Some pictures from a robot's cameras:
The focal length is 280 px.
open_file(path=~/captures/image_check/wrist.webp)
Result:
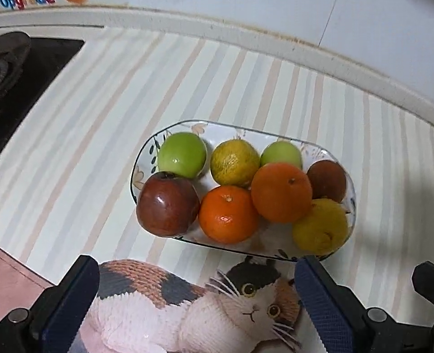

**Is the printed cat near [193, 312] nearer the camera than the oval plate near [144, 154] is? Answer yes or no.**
yes

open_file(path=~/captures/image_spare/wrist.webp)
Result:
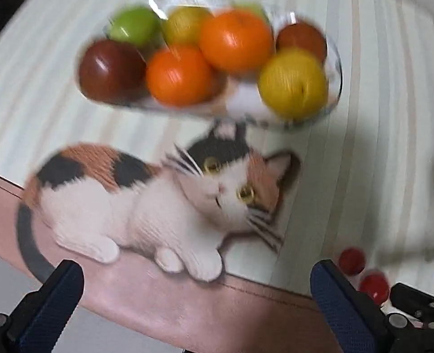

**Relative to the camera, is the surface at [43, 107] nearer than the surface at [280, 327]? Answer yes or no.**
no

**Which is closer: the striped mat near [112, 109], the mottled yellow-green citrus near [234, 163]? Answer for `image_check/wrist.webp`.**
the mottled yellow-green citrus

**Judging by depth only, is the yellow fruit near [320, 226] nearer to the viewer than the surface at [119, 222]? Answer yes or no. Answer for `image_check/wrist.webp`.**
yes

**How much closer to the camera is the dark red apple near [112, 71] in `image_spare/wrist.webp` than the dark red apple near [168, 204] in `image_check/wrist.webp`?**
0.045 m

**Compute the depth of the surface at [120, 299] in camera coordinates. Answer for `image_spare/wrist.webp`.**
0.230 m

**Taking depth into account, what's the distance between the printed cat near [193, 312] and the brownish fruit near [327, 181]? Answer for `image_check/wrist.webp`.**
0.208 m

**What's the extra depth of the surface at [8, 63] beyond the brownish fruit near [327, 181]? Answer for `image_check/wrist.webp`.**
0.107 m

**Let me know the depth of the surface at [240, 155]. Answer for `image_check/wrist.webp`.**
0.300 m

